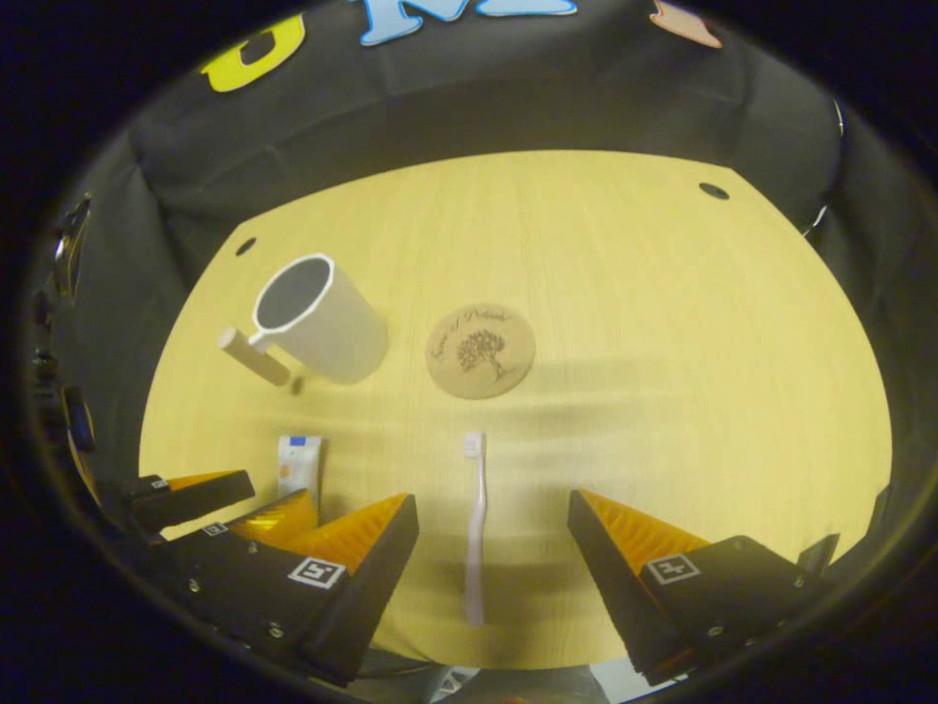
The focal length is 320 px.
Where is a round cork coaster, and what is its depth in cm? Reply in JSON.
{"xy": [489, 368], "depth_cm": 24.2}
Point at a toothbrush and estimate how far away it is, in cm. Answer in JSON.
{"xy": [476, 443], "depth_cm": 21.2}
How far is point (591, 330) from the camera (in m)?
0.24
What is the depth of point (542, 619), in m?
0.16
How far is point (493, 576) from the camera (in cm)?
17.8
